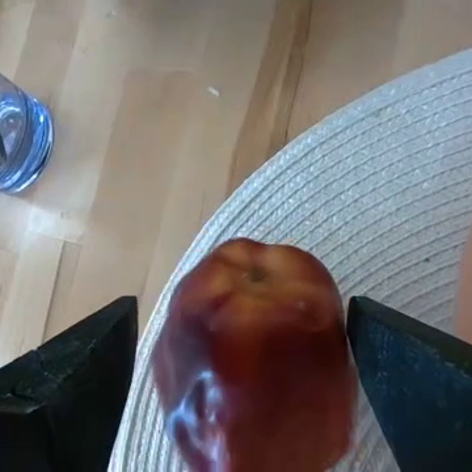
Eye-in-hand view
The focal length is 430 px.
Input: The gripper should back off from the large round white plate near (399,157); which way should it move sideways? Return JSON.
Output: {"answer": "left"}
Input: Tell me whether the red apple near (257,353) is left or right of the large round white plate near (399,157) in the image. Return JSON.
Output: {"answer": "left"}
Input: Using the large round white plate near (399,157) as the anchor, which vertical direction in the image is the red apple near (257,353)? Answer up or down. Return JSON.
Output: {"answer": "down"}
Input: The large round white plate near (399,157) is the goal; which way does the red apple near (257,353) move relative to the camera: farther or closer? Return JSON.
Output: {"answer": "farther"}
